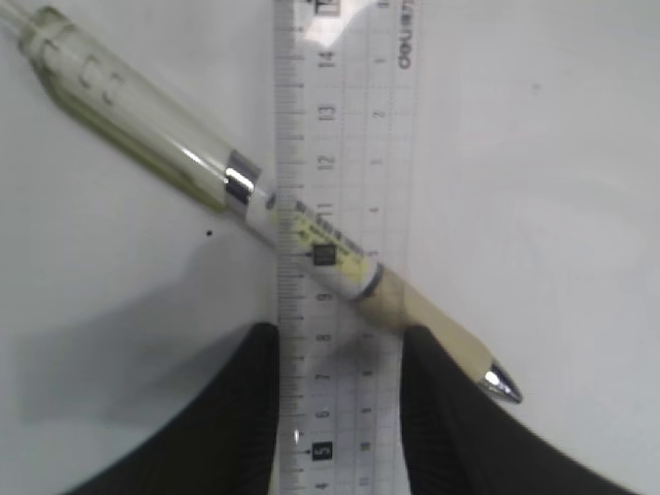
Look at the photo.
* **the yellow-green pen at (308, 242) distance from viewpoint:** 4.0 inches.
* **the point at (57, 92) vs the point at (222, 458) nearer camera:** The point at (222, 458).
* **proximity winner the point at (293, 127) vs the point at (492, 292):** The point at (293, 127).
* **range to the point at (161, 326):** 4.1 inches.
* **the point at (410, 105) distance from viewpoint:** 4.1 inches.
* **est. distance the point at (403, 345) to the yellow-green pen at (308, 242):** 1.2 inches.
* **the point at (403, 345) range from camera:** 4.3 inches.
